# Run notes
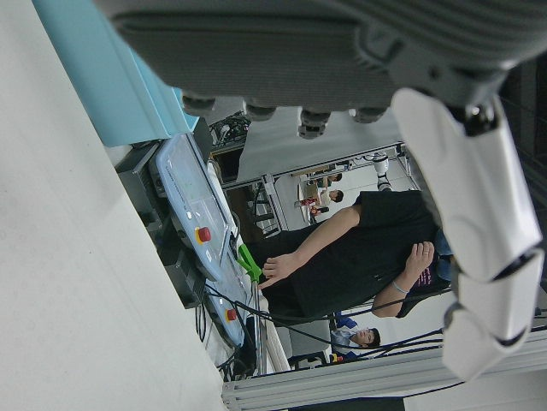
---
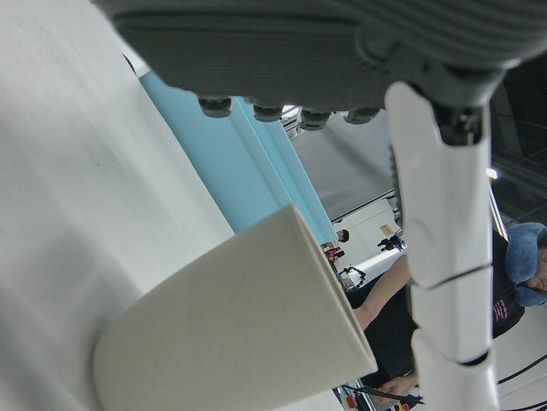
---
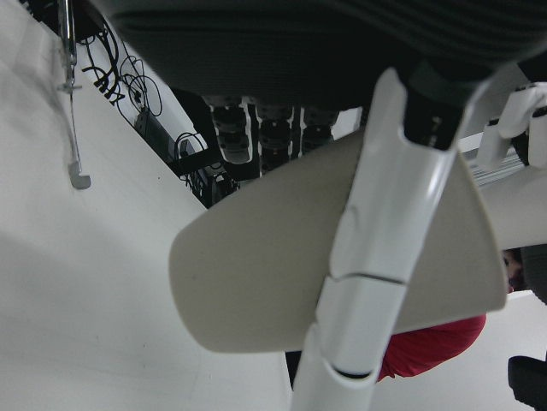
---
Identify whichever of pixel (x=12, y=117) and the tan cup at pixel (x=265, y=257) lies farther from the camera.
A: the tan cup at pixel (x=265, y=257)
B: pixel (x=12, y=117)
B
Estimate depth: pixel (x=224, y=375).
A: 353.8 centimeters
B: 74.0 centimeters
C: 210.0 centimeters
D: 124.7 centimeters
B
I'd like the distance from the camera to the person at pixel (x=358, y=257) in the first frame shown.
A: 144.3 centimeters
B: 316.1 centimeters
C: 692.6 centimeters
A
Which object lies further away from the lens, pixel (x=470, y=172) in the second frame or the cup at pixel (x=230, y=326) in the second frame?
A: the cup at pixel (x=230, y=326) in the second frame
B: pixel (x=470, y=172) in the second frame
A
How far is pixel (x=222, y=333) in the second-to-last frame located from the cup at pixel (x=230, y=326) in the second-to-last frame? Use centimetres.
0.5 centimeters
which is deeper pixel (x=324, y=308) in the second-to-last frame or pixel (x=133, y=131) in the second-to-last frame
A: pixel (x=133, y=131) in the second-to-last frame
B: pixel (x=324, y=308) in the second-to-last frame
A
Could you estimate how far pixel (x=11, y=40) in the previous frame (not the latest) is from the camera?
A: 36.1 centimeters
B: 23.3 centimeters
B
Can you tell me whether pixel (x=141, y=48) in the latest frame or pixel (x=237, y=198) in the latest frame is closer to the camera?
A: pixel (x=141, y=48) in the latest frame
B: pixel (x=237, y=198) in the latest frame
A
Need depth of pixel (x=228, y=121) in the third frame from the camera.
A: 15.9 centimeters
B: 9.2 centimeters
A
